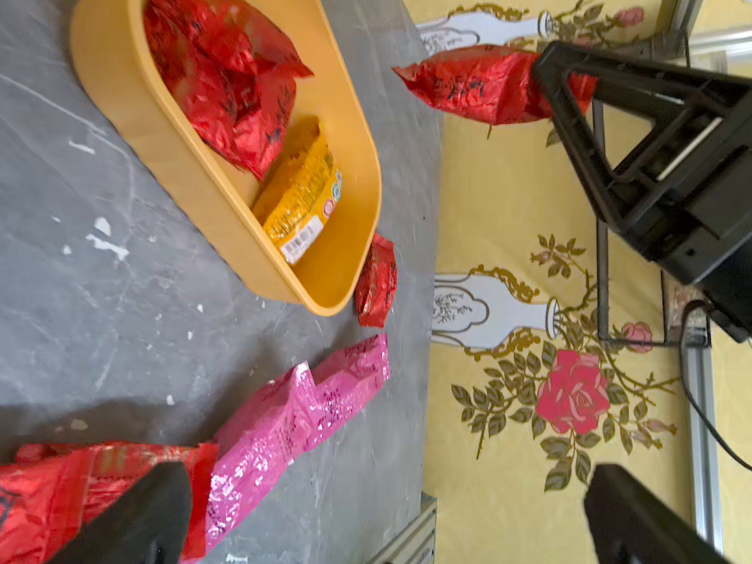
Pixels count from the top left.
> Explaining to a person looking back at the camera: is the red sachet at 475,82 on their left or right relative to the pink sachet at 297,411?
left
> If the image is revealed gradually from the bottom up, which of the white label at 293,244 or the red sachet at 475,82 appears last?
the red sachet
> If the pink sachet at 297,411 were perfectly sharp in this shot, would any blur on the red sachet at 475,82 come from it being behind the focus or in front of the focus?
in front of the focus
> Sweeping the gripper from the image's right edge toward its left edge, which object does it meet first, the pink sachet at 297,411 or the red sachet at 475,82?
the red sachet
> If you cropped rows off the bottom of the photo one at a time, which of the pink sachet at 297,411 or the white label at 293,244 would disappear first?
the pink sachet
